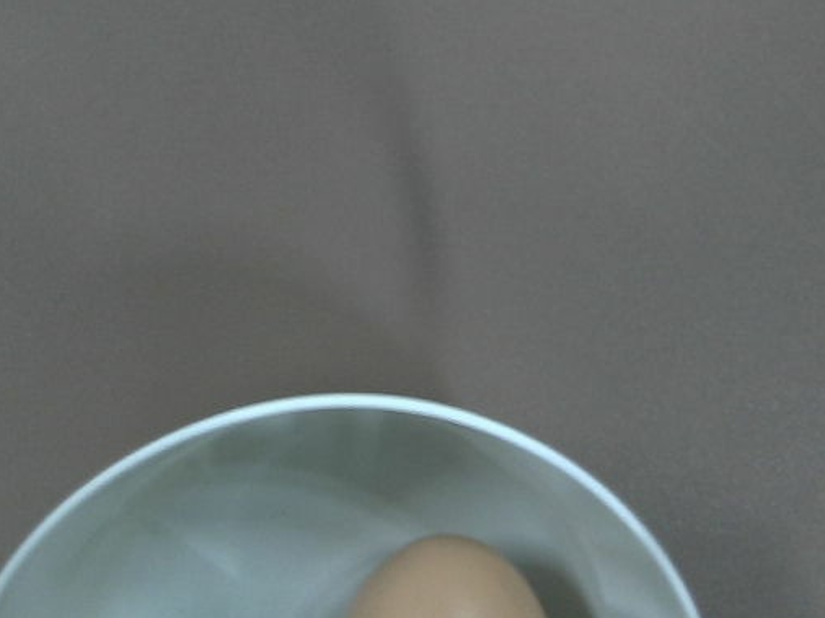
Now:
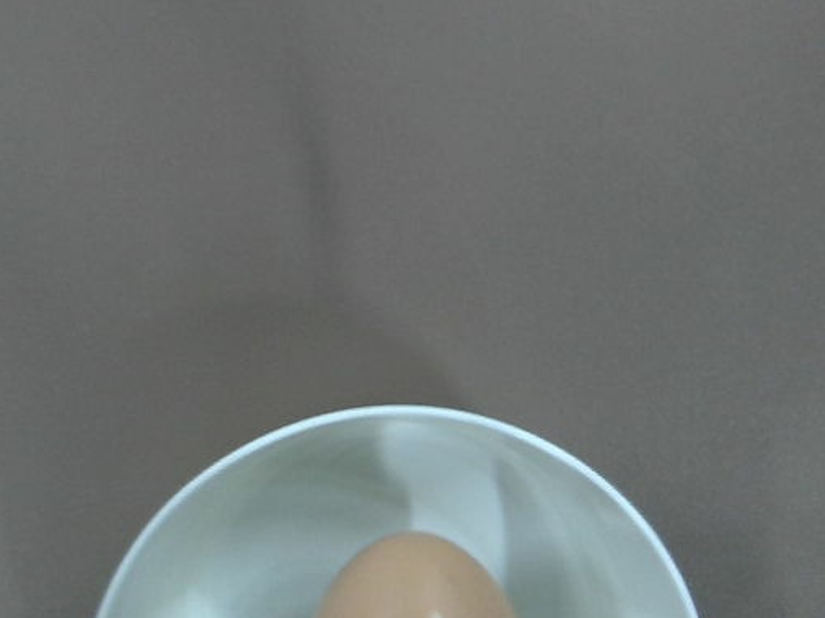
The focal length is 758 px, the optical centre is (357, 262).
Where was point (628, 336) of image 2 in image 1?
[629, 306]
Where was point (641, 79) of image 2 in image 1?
[646, 2]
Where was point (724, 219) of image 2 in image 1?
[743, 168]
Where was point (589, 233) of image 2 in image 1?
[584, 186]
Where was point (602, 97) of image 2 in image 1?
[599, 24]
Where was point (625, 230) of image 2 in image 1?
[626, 182]
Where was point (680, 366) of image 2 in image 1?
[691, 340]
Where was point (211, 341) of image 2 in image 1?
[143, 313]
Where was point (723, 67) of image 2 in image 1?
out of view
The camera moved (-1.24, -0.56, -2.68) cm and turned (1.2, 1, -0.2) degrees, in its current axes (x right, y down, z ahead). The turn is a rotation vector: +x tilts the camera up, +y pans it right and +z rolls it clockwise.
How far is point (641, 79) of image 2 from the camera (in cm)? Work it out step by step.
In image 1: (646, 2)
Lens distortion: small
Without the rotation = (646, 2) rotated by (-1.2, -1, 0.2) degrees = (630, 22)
Shift in y = 22 - 79 = -57 px
Pixels from centre = 22 - 262 = -240 px
Depth = (focal length × move down - pixels from centre × move ahead) / shift = (758 × (-0.56) - (-240) × (-2.68)) / (-57) = (-424.48 - 643.2) / (-57) = -1067.68 / (-57) = 18.7 cm
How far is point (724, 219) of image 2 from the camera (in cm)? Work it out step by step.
In image 1: (743, 168)
Lens distortion: small
Without the rotation = (743, 168) rotated by (-1.2, -1, 0.2) degrees = (726, 186)
Shift in y = 186 - 219 = -33 px
Pixels from centre = 186 - 262 = -76 px
Depth = (focal length × move down - pixels from centre × move ahead) / shift = (758 × (-0.56) - (-76) × (-2.68)) / (-33) = (-424.48 - 203.68) / (-33) = -628.16 / (-33) = 19.0 cm
